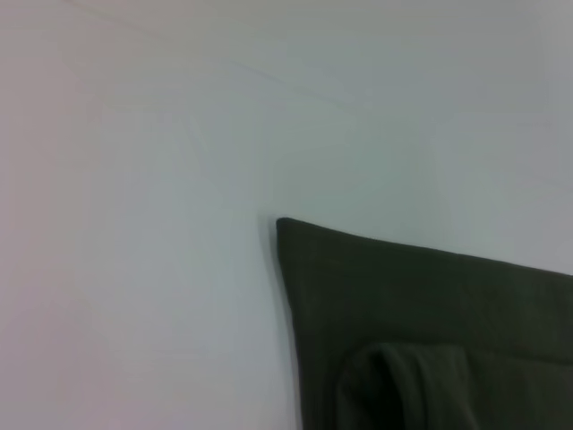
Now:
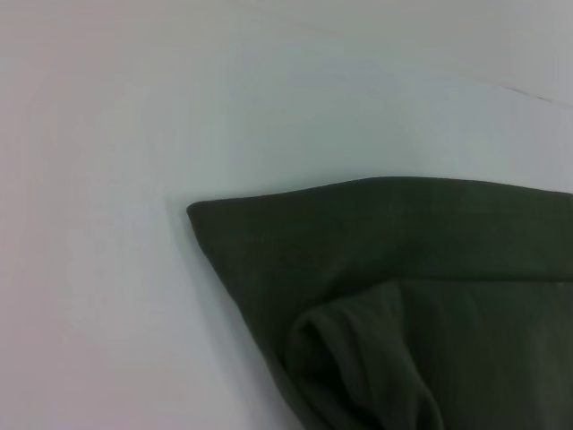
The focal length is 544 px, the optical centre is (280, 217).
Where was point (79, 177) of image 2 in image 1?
[196, 244]
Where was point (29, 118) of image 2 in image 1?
[158, 189]
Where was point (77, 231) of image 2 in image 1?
[193, 293]
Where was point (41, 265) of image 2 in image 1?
[163, 321]
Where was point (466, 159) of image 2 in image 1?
[535, 253]
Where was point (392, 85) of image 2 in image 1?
[465, 178]
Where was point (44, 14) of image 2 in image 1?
[173, 100]
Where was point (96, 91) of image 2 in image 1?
[212, 169]
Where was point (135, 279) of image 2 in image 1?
[239, 341]
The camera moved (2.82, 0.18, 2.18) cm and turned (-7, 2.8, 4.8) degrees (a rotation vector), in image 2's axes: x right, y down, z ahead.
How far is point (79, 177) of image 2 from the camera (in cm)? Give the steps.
Match in image 1: (196, 244)
Lens distortion: small
With the camera's turn undone = (196, 244) rotated by (7, -2.8, -4.8) degrees = (168, 186)
Disparity in x = 168 - 79 = 89 px
Pixels from centre = 168 - 280 = -112 px
Depth = (focal length · move right - pixels from centre · move ahead) / disparity = (544 · 2.82 - (-112) · 2.18) / 89 = (1534.08 - (-244.16)) / 89 = 1778.24 / 89 = 20.0 cm
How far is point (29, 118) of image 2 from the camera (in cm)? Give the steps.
Match in image 1: (158, 189)
Lens distortion: small
With the camera's turn undone = (158, 189) rotated by (7, -2.8, -4.8) degrees = (123, 133)
Disparity in x = 123 - 29 = 94 px
Pixels from centre = 123 - 280 = -157 px
Depth = (focal length · move right - pixels from centre · move ahead) / disparity = (544 · 2.82 - (-157) · 2.18) / 94 = (1534.08 - (-342.26)) / 94 = 1876.34 / 94 = 20.0 cm
